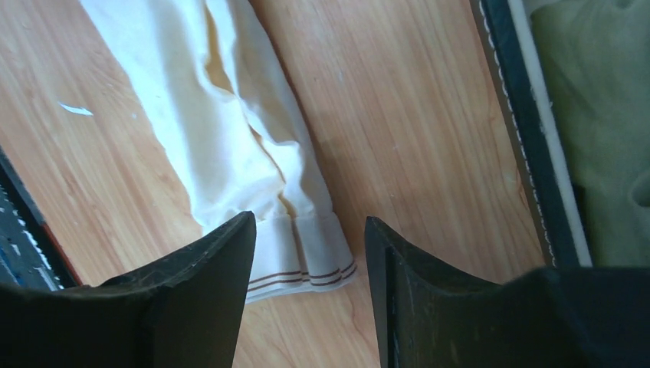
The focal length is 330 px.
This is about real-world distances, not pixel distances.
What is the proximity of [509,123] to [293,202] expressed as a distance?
0.10 m

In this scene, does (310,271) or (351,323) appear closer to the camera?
(310,271)

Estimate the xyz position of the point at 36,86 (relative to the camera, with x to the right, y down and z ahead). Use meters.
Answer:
(-0.206, -0.069, 0.235)

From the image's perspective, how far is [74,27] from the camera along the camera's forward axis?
205 millimetres

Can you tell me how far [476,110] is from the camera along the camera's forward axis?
138 mm

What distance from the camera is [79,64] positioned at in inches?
8.40

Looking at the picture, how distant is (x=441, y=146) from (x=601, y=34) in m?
0.07

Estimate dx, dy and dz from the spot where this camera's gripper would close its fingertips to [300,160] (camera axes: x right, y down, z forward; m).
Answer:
(-0.004, -0.028, 0.004)

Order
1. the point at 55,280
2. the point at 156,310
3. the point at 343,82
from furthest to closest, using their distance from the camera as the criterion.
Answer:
the point at 55,280 → the point at 343,82 → the point at 156,310

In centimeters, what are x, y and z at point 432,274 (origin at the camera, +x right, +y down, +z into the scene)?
(2.7, 2.2, 7.9)

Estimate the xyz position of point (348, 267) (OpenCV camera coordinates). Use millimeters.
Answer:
(14, 44, 169)

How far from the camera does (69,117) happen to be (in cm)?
23.3

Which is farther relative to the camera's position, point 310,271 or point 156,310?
point 310,271

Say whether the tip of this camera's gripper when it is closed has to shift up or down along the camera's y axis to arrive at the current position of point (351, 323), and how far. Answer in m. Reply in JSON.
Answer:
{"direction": "down", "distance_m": 0.067}

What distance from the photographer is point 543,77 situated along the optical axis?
0.09 meters

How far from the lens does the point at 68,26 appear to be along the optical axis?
0.677ft

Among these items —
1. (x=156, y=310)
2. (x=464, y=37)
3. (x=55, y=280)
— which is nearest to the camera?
(x=156, y=310)

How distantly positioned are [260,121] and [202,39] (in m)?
0.05

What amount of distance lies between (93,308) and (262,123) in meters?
0.11

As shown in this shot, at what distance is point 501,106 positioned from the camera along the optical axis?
0.13m

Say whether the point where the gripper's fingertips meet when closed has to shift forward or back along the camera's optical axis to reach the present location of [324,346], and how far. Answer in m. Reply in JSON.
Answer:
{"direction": "forward", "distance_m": 0.063}

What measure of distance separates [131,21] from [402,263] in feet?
0.55

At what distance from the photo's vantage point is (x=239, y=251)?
12.4cm

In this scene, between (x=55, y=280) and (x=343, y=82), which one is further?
(x=55, y=280)

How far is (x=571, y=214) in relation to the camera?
0.309 feet

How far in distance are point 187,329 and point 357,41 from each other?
0.423ft

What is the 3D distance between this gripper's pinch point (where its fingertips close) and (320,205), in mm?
13
